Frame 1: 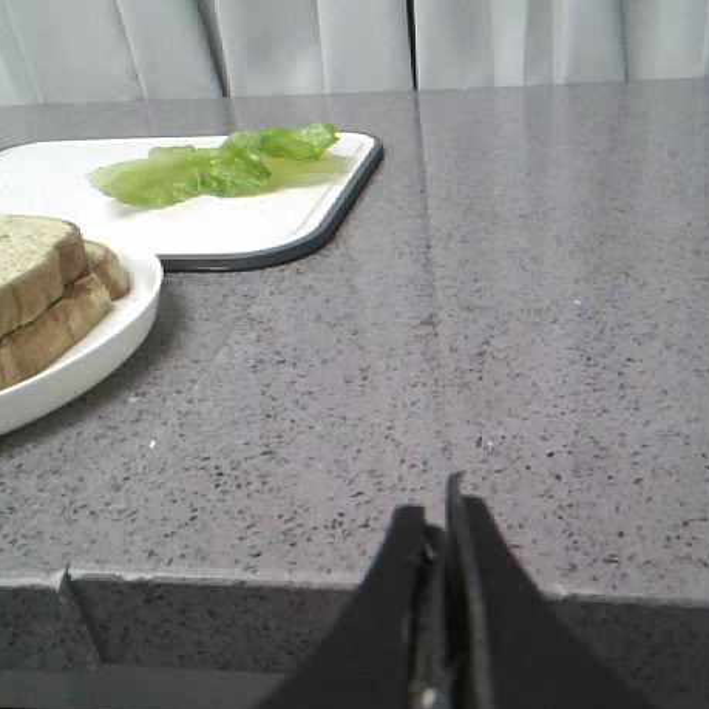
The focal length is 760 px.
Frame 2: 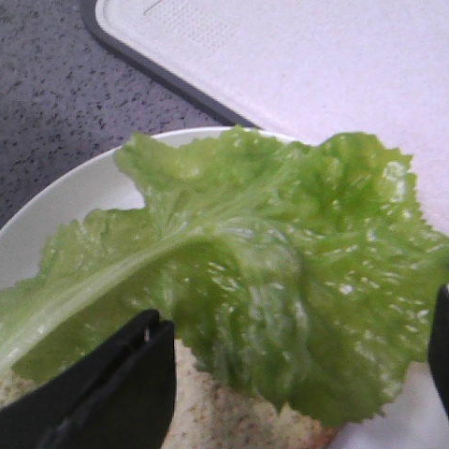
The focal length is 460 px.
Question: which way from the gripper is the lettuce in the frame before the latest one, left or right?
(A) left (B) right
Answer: A

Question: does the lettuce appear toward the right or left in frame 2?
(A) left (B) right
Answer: B

